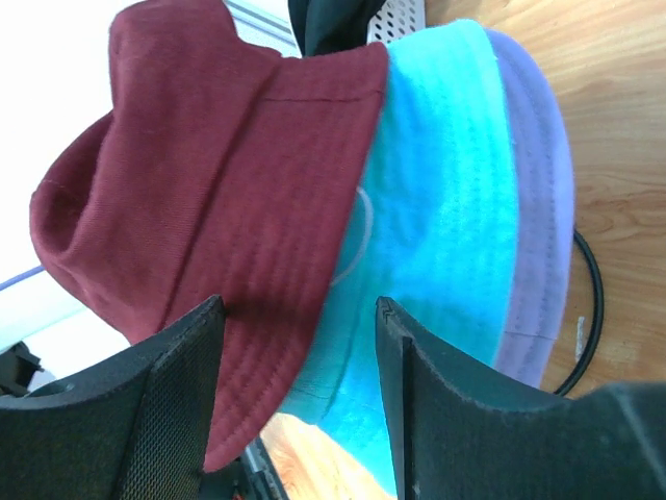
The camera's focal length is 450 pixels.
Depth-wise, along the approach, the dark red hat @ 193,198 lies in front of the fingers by 3.5cm.
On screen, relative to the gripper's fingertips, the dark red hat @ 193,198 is higher.
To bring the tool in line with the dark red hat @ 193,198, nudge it left.
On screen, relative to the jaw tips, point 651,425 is lower.
